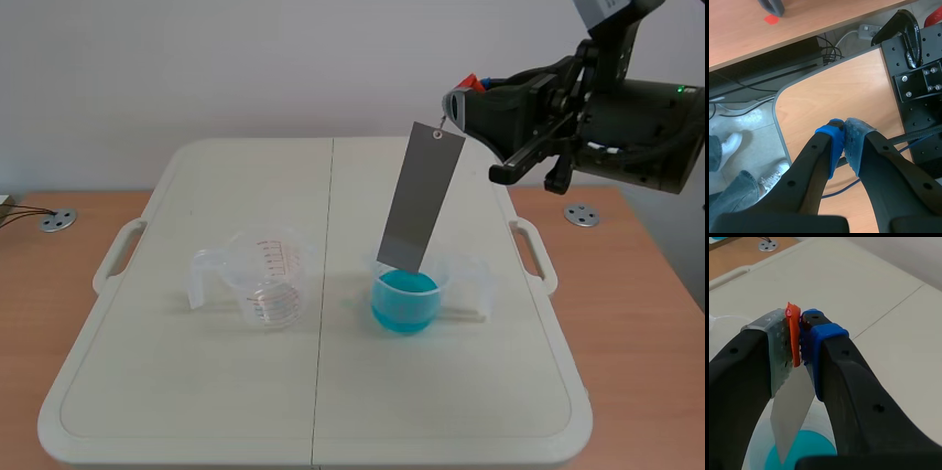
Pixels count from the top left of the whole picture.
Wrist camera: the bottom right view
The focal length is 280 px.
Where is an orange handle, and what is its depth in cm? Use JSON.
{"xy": [794, 332], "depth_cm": 12.2}
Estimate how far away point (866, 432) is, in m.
0.058
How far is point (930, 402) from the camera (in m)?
0.362
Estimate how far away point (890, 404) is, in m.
0.067
